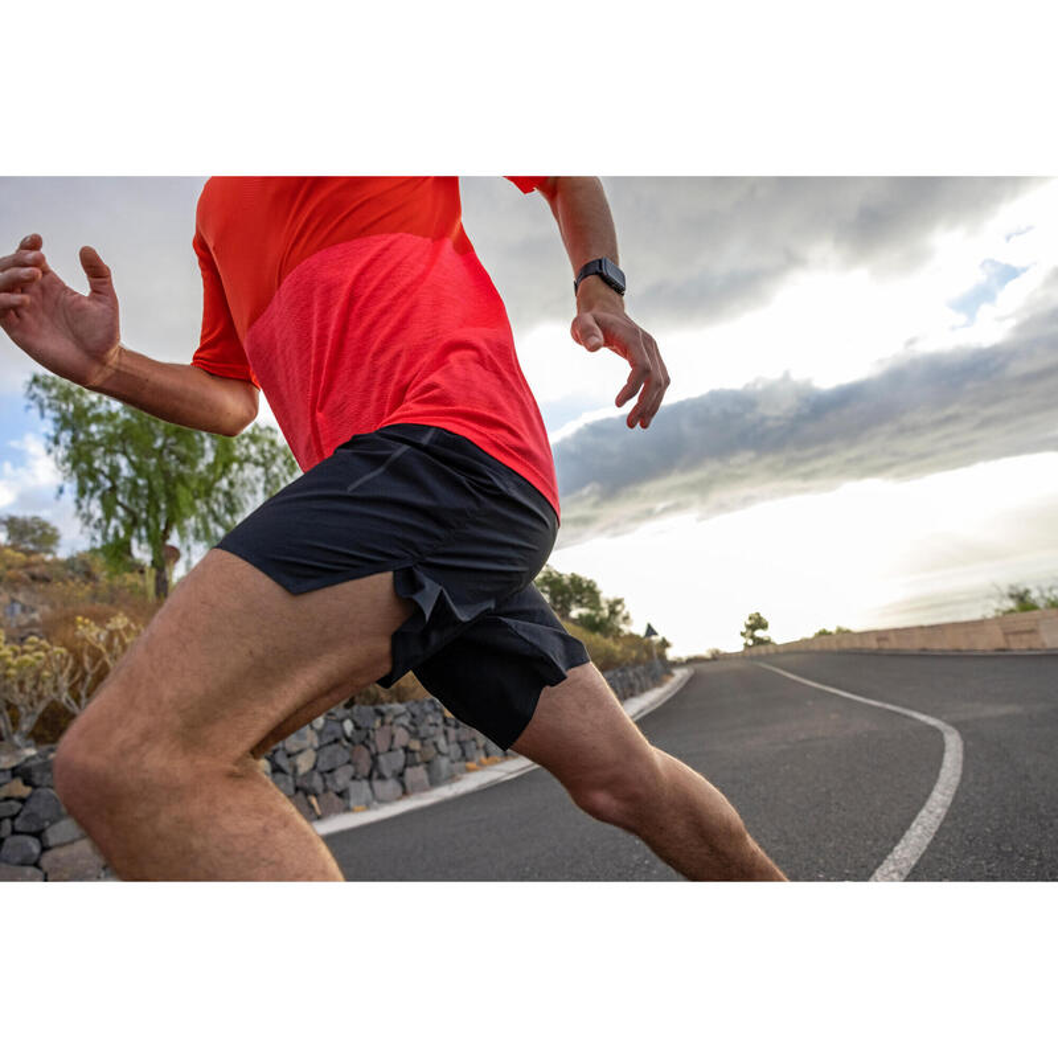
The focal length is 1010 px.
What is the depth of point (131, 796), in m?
0.94
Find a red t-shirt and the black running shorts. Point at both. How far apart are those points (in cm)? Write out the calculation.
Red t-shirt: pixel (364, 314), depth ~ 117.1 cm
Black running shorts: pixel (430, 561), depth ~ 103.9 cm
Gap in the image plane ~ 29.7 cm
Depth gap = 117.1 - 103.9 = 13.2 cm
Total distance = sqrt(gap in the image plane**2 + depth gap**2) = sqrt(29.7**2 + 13.2**2) = 32.5 cm
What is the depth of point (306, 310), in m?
1.20
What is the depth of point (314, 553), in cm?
98.8
